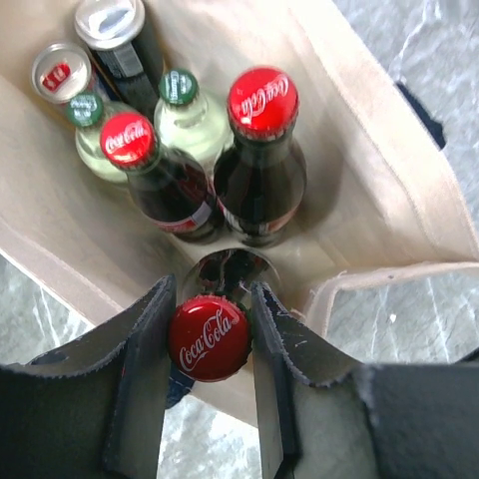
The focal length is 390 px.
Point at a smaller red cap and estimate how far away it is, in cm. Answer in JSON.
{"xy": [128, 140], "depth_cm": 18.7}
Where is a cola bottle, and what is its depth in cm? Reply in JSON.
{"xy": [170, 190], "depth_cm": 24.5}
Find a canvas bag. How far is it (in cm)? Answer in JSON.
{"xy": [383, 219], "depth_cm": 22.2}
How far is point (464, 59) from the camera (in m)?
0.435
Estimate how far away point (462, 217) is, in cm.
16.7
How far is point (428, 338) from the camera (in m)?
0.406
